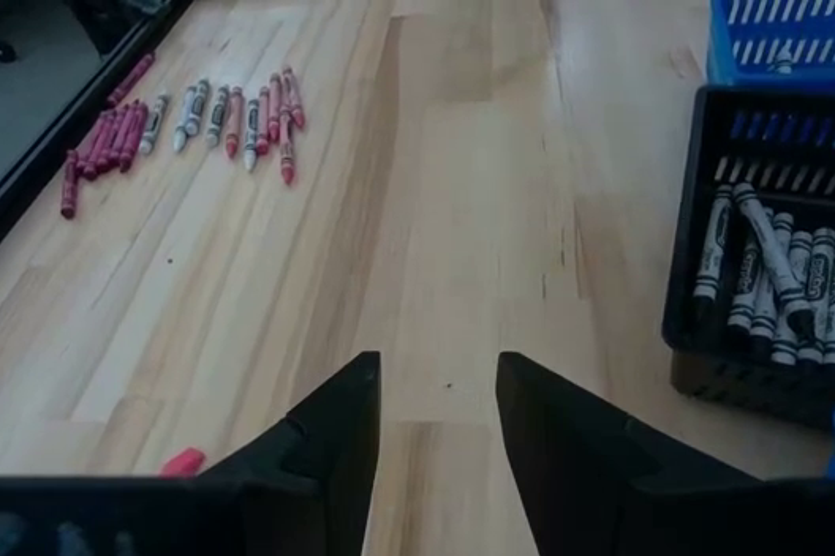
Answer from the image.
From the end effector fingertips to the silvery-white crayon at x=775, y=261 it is 19.0 cm.
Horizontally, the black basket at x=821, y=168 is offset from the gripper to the right.
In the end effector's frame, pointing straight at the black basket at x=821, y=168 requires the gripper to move up.
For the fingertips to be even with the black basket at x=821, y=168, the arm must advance 15.5 cm.
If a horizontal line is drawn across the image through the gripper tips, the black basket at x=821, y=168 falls above it.
